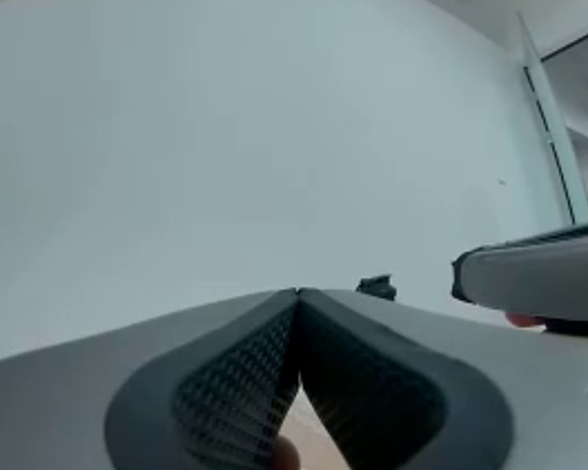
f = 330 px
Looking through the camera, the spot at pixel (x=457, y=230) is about 1.354 meters away.
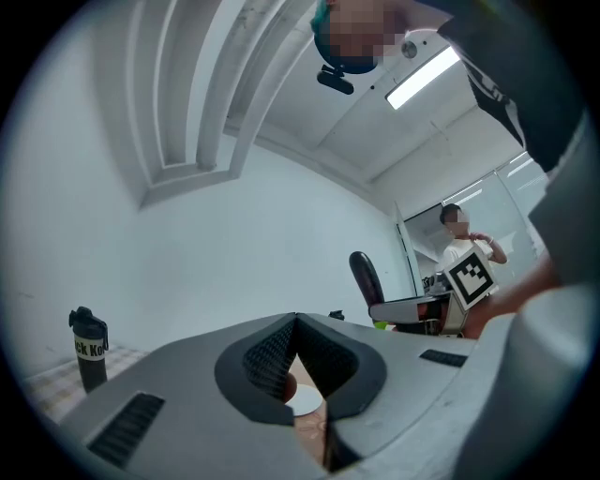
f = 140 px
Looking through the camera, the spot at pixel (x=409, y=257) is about 2.130 meters away.
